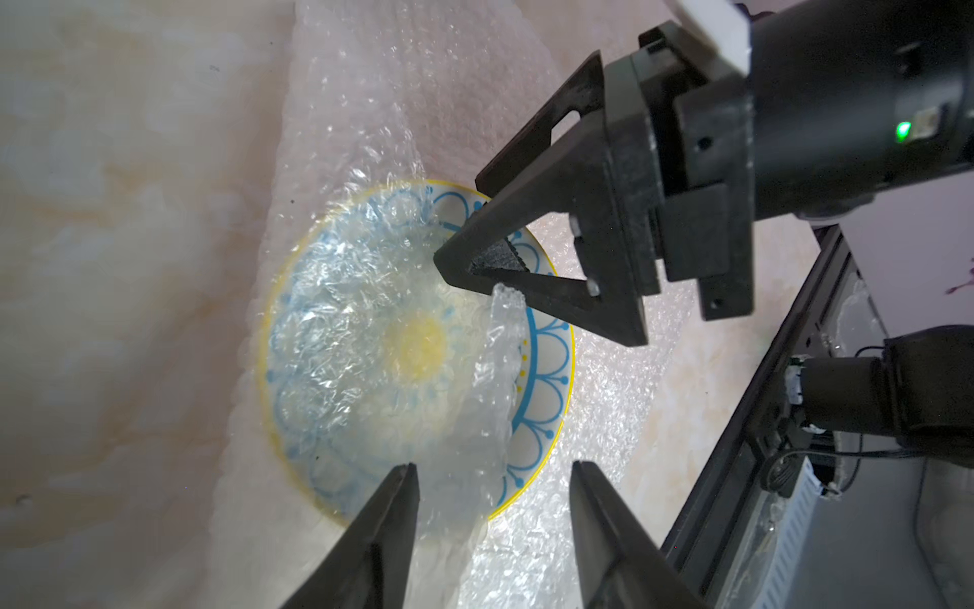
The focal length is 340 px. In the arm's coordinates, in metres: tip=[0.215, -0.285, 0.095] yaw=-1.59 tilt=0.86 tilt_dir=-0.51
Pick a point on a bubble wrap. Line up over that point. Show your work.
Bubble wrap: pixel (369, 295)
Going straight down, the gripper lands at: (409, 449)
Error right in the picture ≈ -0.028 m
Error up in the picture ≈ 0.061 m
Picture right, in the arm's axes = (cos(yaw), sin(yaw)) = (cos(-1.59), sin(-1.59)) = (-0.019, -1.000)
Picture up, in the arm's axes = (-sin(yaw), cos(yaw)) = (1.000, -0.019)
Move = error right × picture right + error up × picture up = -0.028 × (-0.019, -1.000) + 0.061 × (1.000, -0.019) = (0.062, 0.027) m
Goal = tip + move = (0.215, -0.285) + (0.062, 0.027) = (0.277, -0.258) m
Distance to move = √(0.062² + 0.027²) = 0.068 m
Lined up before moving (within 0.02 m)? 0.068 ≥ 0.02, so no
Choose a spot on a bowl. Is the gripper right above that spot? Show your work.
Bowl: pixel (547, 369)
Going straight down, the gripper lands at: (409, 449)
Error right in the picture ≈ 0.053 m
Error up in the picture ≈ 0.034 m
Picture right, in the arm's axes = (cos(yaw), sin(yaw)) = (cos(-1.59), sin(-1.59)) = (-0.019, -1.000)
Picture up, in the arm's axes = (-sin(yaw), cos(yaw)) = (1.000, -0.019)
Move = error right × picture right + error up × picture up = 0.053 × (-0.019, -1.000) + 0.034 × (1.000, -0.019) = (0.033, -0.054) m
Goal = tip + move = (0.215, -0.285) + (0.033, -0.054) = (0.248, -0.339) m
Distance to move = √(0.033² + (-0.054)²) = 0.063 m
Lined up (within 0.02 m)? 0.063 ≥ 0.02, so no
